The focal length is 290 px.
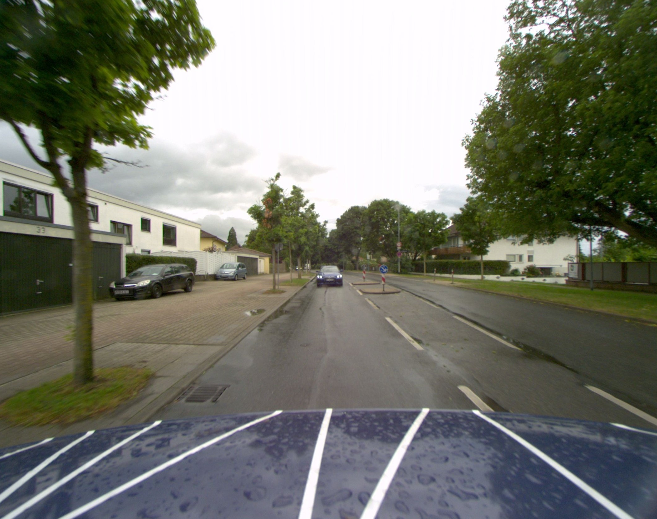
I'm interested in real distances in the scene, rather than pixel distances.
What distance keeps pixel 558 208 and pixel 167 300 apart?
1978 centimetres

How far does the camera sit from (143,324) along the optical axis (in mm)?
7549

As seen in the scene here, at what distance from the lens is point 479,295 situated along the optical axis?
13.6m

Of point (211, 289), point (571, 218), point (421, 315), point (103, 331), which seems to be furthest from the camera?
point (211, 289)

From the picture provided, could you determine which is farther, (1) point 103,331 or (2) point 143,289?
(2) point 143,289

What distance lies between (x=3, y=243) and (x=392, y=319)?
1185cm

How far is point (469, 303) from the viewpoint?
37.2 ft

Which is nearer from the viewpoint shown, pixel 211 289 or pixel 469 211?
pixel 211 289

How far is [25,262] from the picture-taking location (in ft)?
30.3

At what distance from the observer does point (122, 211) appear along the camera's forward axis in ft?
72.0

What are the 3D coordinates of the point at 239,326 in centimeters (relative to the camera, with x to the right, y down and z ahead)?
(-240, 182, 766)

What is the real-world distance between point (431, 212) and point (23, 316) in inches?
1289

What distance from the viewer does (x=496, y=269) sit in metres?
33.2

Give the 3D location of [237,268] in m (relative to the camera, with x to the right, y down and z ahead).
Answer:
(-7.96, 0.80, 24.82)

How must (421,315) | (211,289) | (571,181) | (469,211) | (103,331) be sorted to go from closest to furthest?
(103,331)
(421,315)
(571,181)
(211,289)
(469,211)

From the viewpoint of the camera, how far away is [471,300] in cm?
1193

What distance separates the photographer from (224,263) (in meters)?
26.8

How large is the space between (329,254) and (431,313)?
6941 centimetres

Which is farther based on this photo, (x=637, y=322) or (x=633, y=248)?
(x=633, y=248)

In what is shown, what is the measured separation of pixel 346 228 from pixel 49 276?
51.9m

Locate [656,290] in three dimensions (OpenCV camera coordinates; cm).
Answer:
(1813, 173, 1567)

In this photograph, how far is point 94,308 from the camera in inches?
410

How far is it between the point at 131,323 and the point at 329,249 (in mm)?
70279
